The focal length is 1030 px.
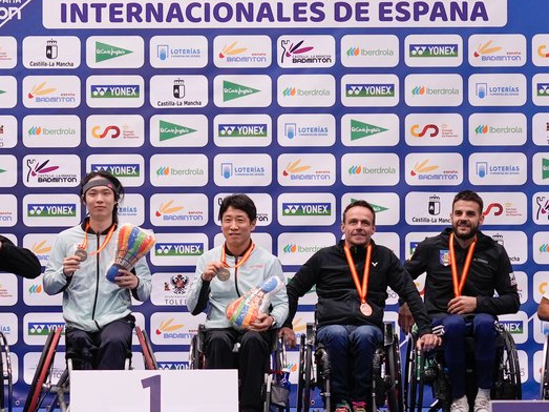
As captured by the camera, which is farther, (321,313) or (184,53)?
(184,53)

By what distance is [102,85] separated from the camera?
20.5ft

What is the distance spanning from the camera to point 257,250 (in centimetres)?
500

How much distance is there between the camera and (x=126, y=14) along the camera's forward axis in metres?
6.29

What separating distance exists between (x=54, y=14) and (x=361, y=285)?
106 inches

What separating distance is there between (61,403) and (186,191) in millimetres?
1908

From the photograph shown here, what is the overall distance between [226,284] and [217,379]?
779 mm

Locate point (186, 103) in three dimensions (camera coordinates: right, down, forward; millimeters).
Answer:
(-534, -619, 6276)

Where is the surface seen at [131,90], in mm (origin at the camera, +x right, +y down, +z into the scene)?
(-864, -695, 6269)

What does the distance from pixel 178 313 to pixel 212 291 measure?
1.39 metres

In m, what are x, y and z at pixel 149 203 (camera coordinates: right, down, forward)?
(-0.76, -0.02, 6.25)

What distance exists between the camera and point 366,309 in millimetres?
4816

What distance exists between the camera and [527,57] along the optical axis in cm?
630

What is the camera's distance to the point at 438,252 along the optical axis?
515cm

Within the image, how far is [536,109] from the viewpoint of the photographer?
6.29 m

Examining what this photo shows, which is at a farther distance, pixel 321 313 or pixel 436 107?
pixel 436 107

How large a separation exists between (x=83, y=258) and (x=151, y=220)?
1.45 meters

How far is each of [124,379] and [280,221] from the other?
2.27m

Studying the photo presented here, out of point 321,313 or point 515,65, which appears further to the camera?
point 515,65

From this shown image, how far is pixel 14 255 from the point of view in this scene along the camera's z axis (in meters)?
4.80

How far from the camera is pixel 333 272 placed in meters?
5.01
